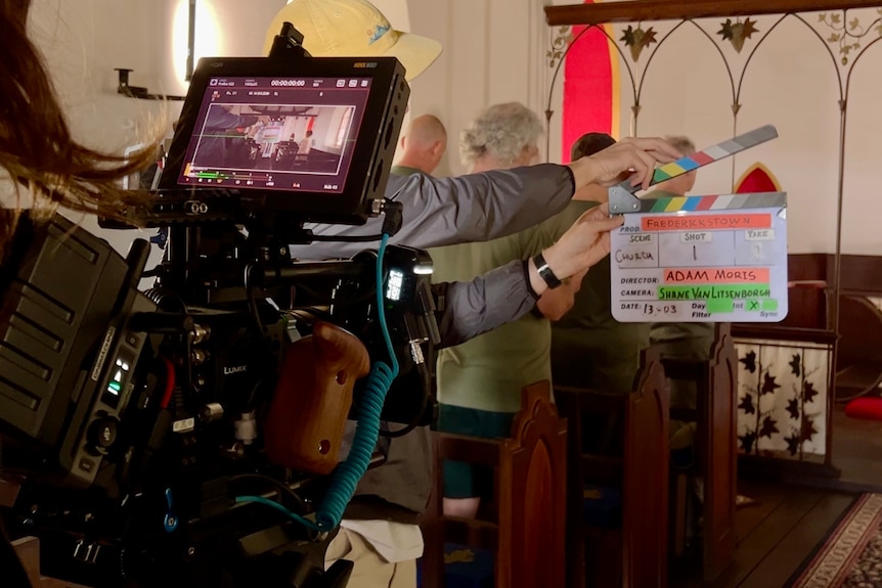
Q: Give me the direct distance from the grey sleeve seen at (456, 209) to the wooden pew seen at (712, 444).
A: Roughly 2.0m in a straight line.
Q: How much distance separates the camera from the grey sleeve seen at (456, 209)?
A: Depth: 2.5m.
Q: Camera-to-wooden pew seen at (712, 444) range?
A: It's 4.3m away.
